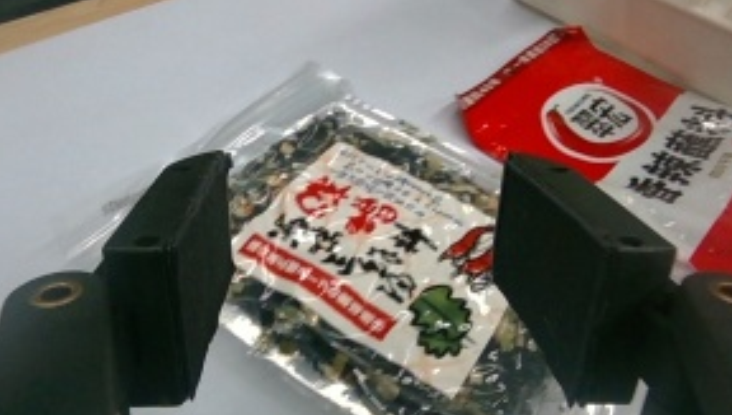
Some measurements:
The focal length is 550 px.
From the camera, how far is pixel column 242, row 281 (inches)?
about 9.3 inches
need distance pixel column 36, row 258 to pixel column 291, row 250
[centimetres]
about 12.0 centimetres
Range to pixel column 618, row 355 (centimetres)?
about 8.4 centimetres
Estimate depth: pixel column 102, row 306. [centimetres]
about 7.0 centimetres
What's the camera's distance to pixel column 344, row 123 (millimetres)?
about 321 millimetres
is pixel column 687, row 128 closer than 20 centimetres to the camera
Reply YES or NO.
NO
